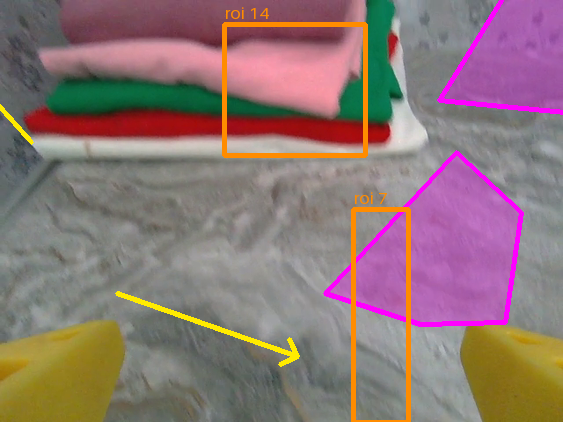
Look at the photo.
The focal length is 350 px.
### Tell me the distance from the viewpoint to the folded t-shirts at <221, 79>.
Approx. 21.6 cm

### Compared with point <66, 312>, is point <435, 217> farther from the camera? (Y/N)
Y

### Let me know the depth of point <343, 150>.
Approx. 24.5 cm

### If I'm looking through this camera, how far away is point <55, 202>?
Approx. 23.8 cm

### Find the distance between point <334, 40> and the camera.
Approx. 23.6 cm

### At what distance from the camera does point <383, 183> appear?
Approx. 23.3 cm

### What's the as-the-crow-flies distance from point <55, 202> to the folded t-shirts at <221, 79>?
Approx. 14.4 cm

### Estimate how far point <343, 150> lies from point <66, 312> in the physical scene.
Approx. 19.6 cm

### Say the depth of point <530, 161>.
Approx. 24.0 cm

